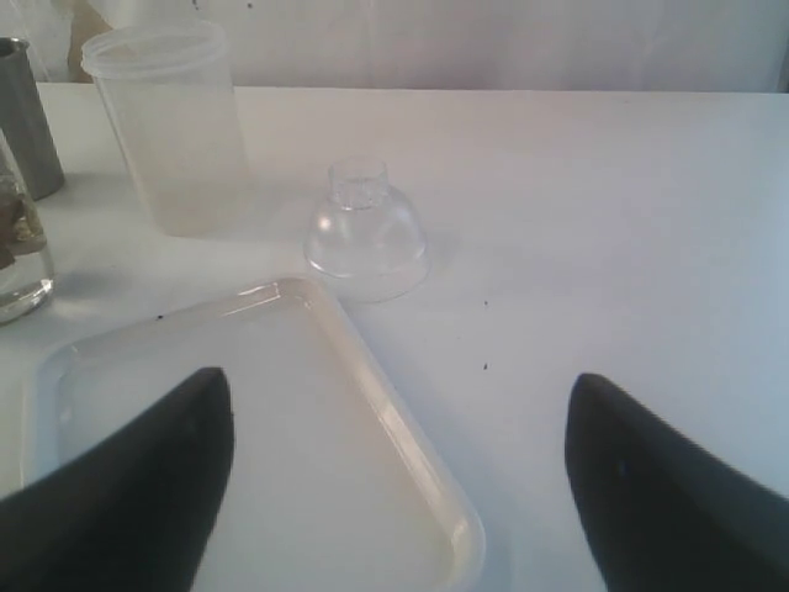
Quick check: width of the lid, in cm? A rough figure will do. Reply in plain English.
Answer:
The real width of the lid is roughly 9 cm.
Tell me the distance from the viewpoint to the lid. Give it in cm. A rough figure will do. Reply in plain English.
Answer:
The z-distance from the camera to the lid is 40 cm.
